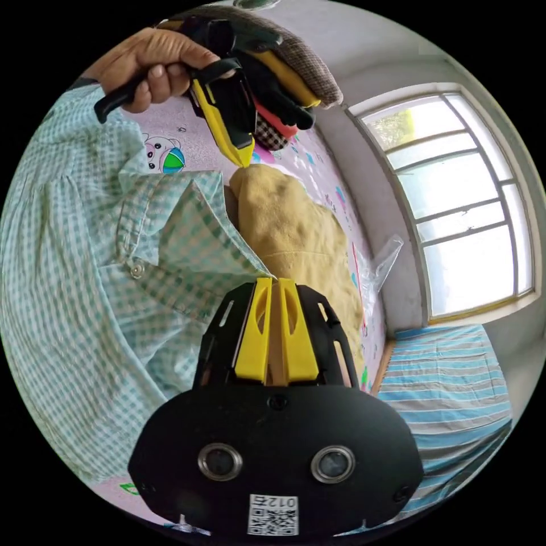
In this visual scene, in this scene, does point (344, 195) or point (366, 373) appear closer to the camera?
point (366, 373)

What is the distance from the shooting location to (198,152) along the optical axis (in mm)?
270

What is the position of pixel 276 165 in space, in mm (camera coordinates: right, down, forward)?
(13, -413, 492)

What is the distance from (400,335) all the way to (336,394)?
2041mm

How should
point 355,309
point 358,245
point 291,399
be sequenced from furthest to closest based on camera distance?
point 358,245 > point 355,309 > point 291,399

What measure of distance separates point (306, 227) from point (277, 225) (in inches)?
2.93

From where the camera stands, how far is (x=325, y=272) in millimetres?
380

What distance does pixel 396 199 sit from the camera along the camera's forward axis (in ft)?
3.996

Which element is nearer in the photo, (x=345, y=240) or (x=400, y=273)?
(x=345, y=240)

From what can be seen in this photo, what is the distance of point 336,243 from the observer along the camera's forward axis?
18.70 inches

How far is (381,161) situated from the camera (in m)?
1.191

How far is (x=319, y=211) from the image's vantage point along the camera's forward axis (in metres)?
0.457

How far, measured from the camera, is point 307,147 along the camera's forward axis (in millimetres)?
850

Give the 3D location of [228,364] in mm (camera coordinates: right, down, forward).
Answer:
(-19, 37, 61)

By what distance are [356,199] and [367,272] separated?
0.963m

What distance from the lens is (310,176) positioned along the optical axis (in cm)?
71.7

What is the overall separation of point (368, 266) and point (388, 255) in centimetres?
20.9

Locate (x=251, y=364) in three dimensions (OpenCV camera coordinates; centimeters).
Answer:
(-0.9, 3.7, 6.2)

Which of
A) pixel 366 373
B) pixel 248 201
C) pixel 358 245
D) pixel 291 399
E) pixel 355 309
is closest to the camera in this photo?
pixel 291 399

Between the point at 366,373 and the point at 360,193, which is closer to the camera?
the point at 366,373

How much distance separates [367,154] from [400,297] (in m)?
1.623

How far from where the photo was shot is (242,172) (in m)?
0.280

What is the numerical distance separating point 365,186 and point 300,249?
1.737 m
